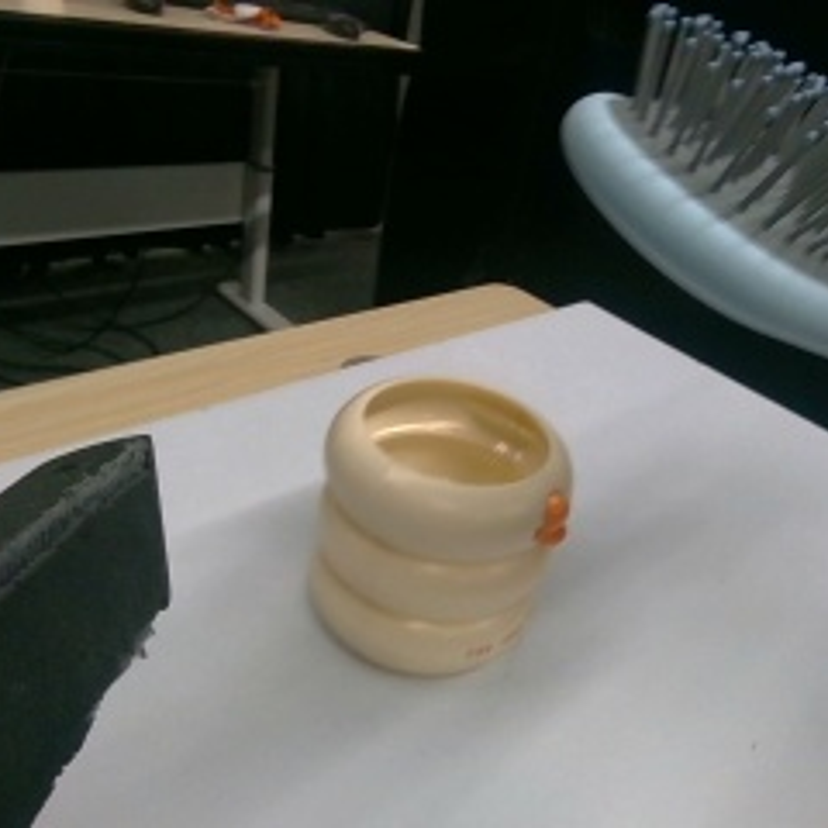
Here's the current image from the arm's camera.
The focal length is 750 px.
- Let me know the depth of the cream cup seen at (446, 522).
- About 27.2 cm.
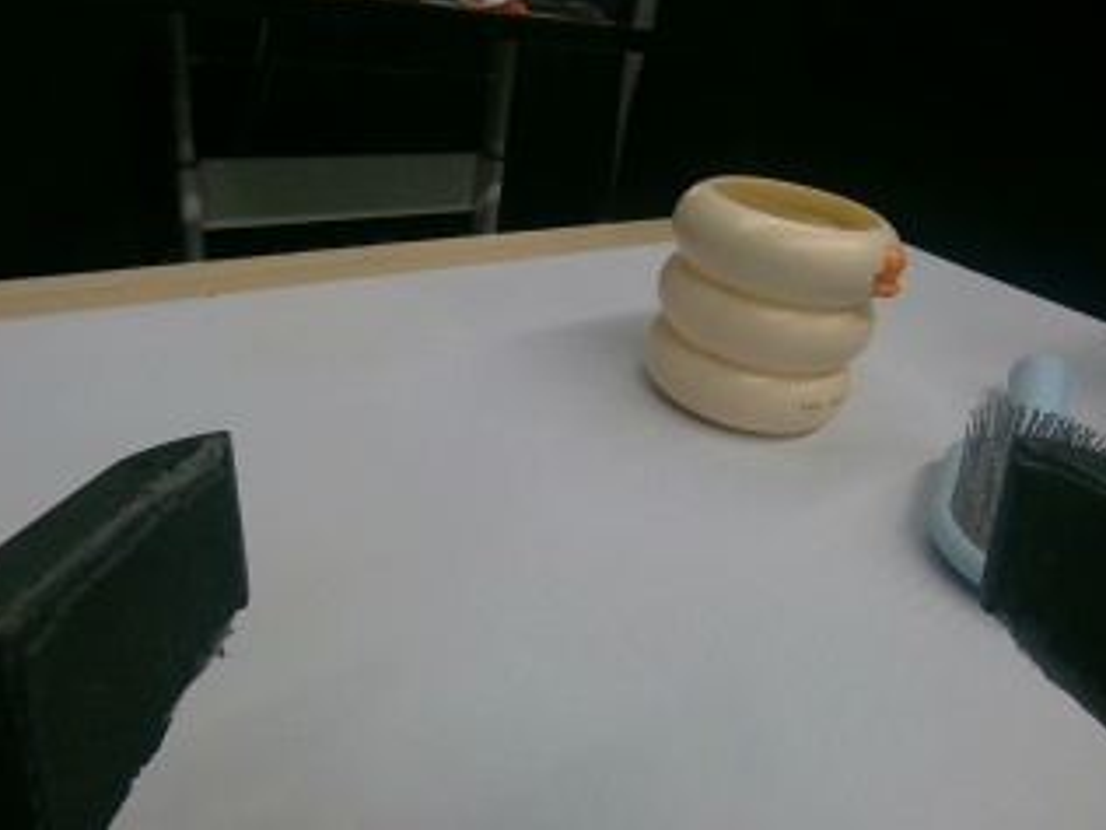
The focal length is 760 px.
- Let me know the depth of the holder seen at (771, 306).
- About 32.5 cm.
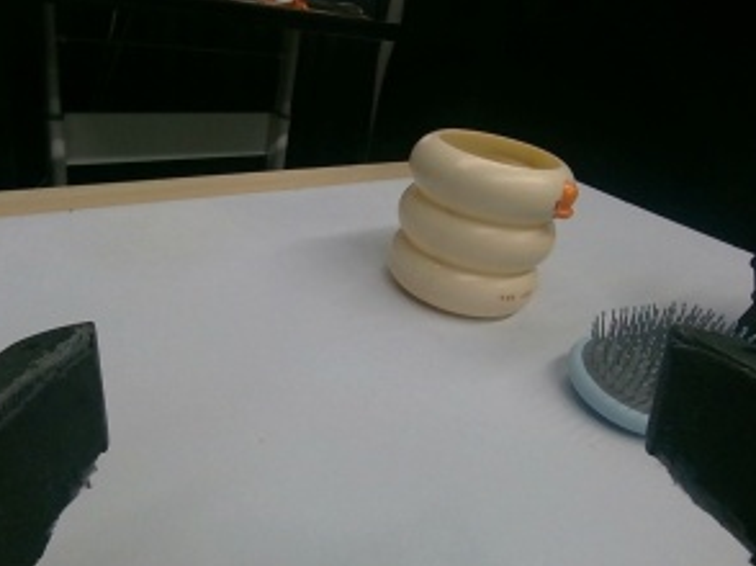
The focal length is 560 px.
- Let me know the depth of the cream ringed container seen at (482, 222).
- About 32.8 cm.
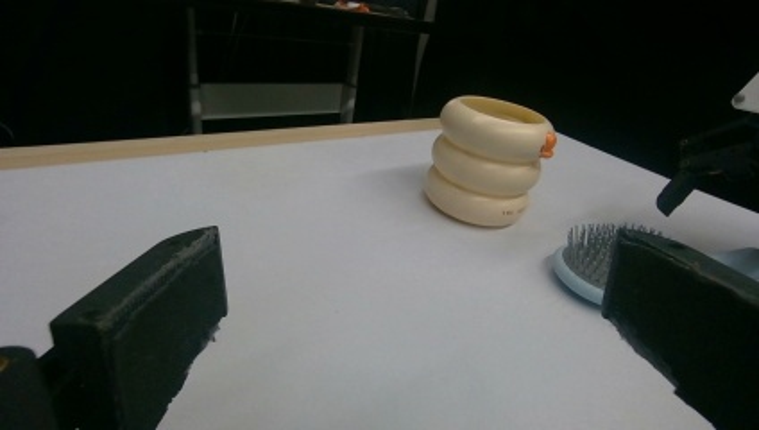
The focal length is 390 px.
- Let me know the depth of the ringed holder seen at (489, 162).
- About 32.9 cm.
